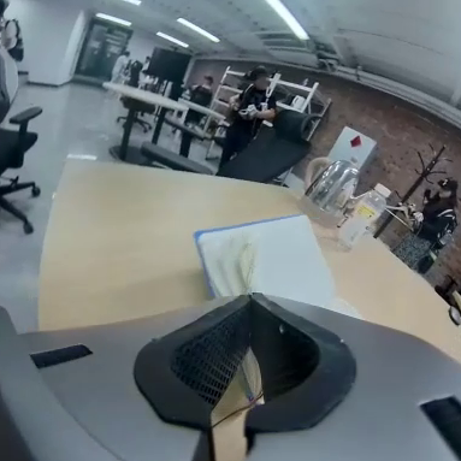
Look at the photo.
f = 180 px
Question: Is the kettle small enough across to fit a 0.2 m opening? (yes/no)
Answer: Yes

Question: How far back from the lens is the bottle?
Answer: 0.409 m

